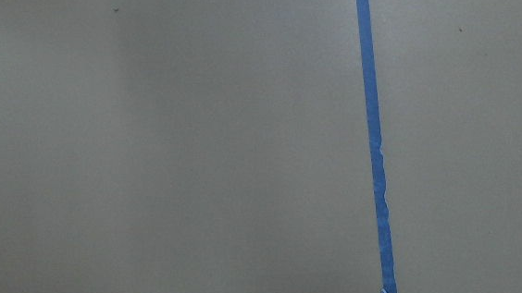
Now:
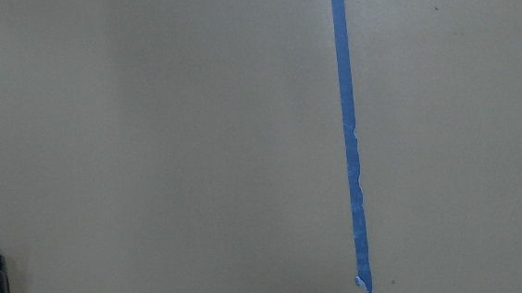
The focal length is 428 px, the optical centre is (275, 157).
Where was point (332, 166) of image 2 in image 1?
[359, 182]
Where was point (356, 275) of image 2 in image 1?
[382, 288]
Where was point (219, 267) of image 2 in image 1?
[248, 278]
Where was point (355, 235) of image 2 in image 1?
[381, 248]
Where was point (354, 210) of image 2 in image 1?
[380, 224]
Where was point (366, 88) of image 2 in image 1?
[391, 106]
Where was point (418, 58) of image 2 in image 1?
[443, 78]
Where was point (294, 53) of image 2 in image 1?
[322, 71]
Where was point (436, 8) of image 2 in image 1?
[460, 30]
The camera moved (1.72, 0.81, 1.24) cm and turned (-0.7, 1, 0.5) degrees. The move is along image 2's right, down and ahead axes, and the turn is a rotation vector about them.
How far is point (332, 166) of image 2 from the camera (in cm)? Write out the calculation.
In image 1: (359, 182)
Lens distortion: small
With the camera's turn undone = (359, 182) rotated by (0.7, -1, -0.5) degrees = (351, 176)
Disparity in x = 351 − 332 = 19 px
Pixels from centre = 351 − 275 = 76 px
Depth = (focal length × move right − pixels from centre × move ahead) ÷ disparity = (428 × 1.72 − 76 × 1.24) ÷ 19 = (736.16 − 94.24) ÷ 19 = 641.92 ÷ 19 = 33.8 cm
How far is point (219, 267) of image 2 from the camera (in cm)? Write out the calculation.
In image 1: (248, 278)
Lens distortion: small
With the camera's turn undone = (248, 278) rotated by (0.7, -1, -0.5) degrees = (242, 273)
Disparity in x = 242 − 219 = 23 px
Pixels from centre = 242 − 275 = -33 px
Depth = (focal length × move right − pixels from centre × move ahead) ÷ disparity = (428 × 1.72 − (-33) × 1.24) ÷ 23 = (736.16 − (-40.92)) ÷ 23 = 777.08 ÷ 23 = 33.8 cm
